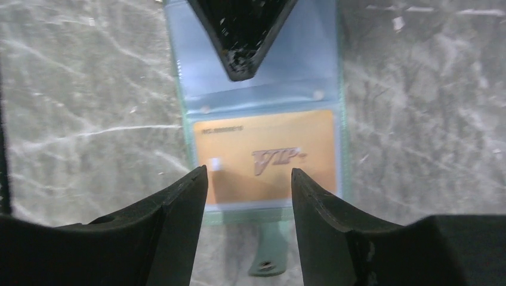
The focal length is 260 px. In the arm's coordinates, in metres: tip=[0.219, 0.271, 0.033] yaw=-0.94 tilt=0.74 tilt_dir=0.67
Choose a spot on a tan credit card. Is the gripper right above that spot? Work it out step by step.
Tan credit card: at (252, 148)
Going straight down, the gripper lands at: (250, 164)
Gap right in the picture ≈ 0.001 m
Gap up in the picture ≈ 0.012 m
Picture right, in the arm's axes = (cos(yaw), sin(yaw)) = (cos(-0.94), sin(-0.94)) = (0.590, -0.808)
Picture up, in the arm's axes = (-sin(yaw), cos(yaw)) = (0.808, 0.590)
Move = gap right × picture right + gap up × picture up = 0.001 × (0.590, -0.808) + 0.012 × (0.808, 0.590) = (0.010, 0.006) m
Goal = tip + move = (0.219, 0.271) + (0.010, 0.006) = (0.229, 0.277) m
Distance to move = √(0.010² + 0.006²) = 0.012 m
Lined up (within 0.02 m)? 0.012 < 0.02, so yes
